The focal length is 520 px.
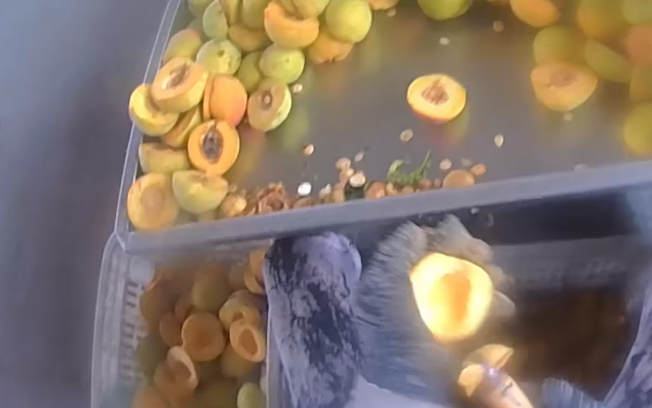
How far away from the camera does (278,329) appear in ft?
1.785

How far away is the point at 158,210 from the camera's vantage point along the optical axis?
1.899ft

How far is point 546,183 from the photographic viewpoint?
414mm

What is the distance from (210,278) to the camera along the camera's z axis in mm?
793

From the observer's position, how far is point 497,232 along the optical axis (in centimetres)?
86.1

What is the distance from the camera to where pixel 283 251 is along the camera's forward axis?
1.803 feet

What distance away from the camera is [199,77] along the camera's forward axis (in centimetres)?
58.1

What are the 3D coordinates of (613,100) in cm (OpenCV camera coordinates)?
(29.9, -11.2, 48.3)

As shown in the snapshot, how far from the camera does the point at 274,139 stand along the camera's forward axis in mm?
633

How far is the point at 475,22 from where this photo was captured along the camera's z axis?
0.576m
